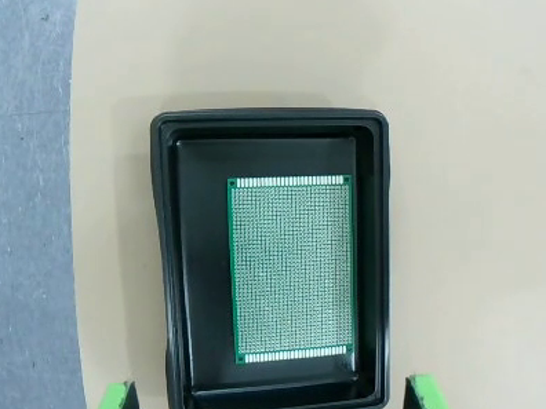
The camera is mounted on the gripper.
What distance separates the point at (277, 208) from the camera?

312 millimeters.

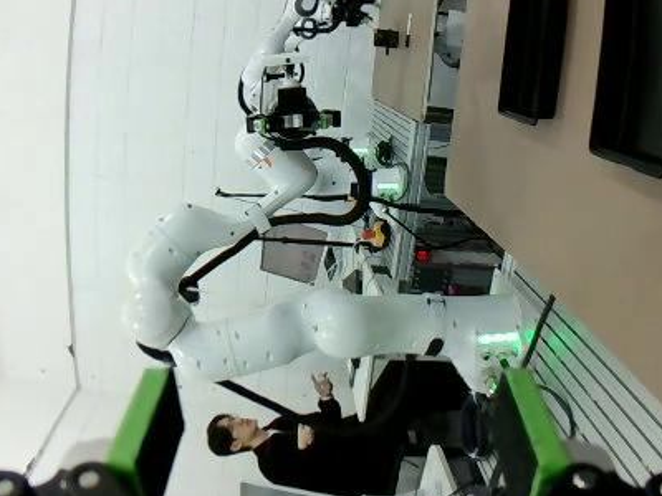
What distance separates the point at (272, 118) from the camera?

978 millimeters.

